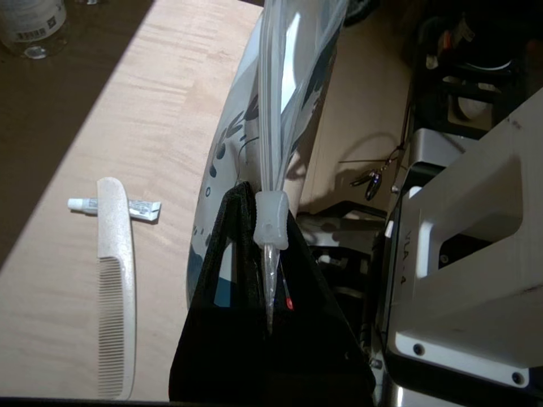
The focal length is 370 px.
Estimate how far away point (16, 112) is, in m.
0.336
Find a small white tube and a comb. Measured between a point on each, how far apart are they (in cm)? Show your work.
Small white tube: pixel (140, 210), depth ≈ 29.7 cm
Comb: pixel (115, 282), depth ≈ 27.6 cm
Offset across the image ≈ 5.6 cm
Depth offset = 29.7 - 27.6 = 2.1 cm
Total distance = √(offset across the image² + depth offset²) = √(5.6² + 2.1²) = 6.0 cm
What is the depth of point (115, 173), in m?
0.319
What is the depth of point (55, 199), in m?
0.305
